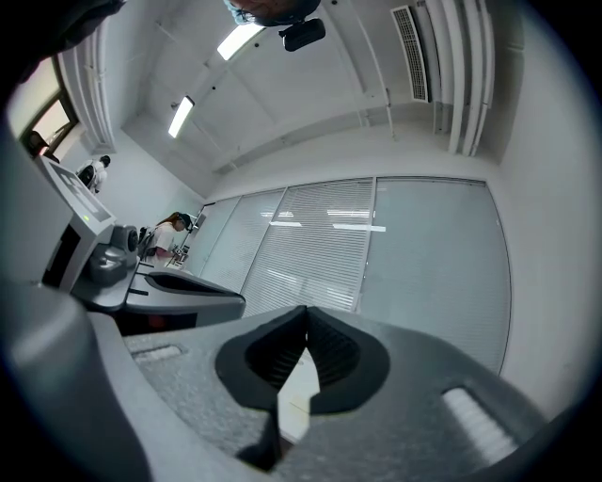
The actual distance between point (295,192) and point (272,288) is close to 1.17 m.
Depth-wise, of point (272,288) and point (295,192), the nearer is point (272,288).
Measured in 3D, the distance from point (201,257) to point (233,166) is 2.43 m.
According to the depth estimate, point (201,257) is 2.14 m from the camera.
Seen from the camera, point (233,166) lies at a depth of 3.22 m.
